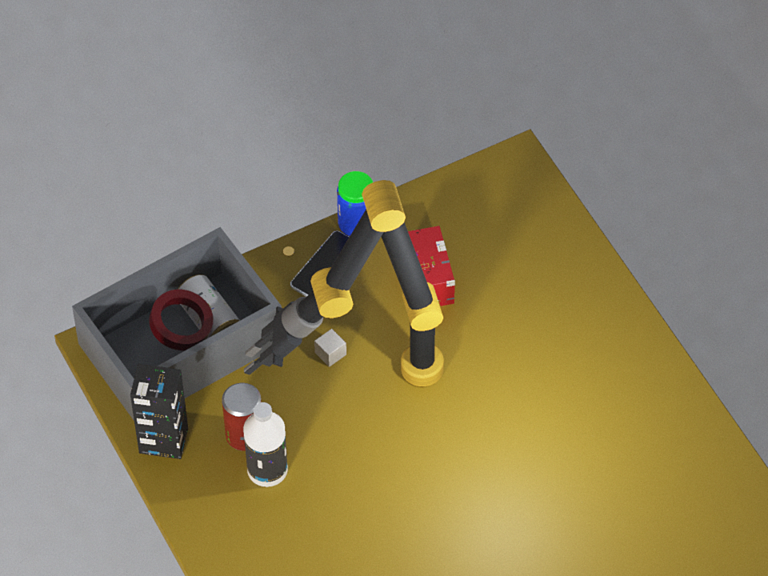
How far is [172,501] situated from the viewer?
16.131 ft

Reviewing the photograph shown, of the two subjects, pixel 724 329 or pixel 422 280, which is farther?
pixel 724 329

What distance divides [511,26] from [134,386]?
1.928 meters

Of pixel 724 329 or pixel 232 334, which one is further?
pixel 724 329

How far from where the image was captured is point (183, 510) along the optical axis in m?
4.906

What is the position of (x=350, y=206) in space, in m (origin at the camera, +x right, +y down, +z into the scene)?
(-0.059, -0.144, 5.138)

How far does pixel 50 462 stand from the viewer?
5834mm

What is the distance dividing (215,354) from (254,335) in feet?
0.255

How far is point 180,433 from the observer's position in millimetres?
4918

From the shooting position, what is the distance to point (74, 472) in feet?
19.097

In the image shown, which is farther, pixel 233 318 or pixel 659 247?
pixel 659 247

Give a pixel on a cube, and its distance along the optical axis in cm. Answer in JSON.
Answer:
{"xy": [330, 347], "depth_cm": 504.1}

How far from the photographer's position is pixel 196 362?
4.967m

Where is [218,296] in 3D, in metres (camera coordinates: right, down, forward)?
(-0.290, 0.015, 5.077)

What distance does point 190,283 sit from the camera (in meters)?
5.083

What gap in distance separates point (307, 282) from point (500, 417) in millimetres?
435

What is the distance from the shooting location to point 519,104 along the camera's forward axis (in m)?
6.332

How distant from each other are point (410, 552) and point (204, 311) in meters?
0.560
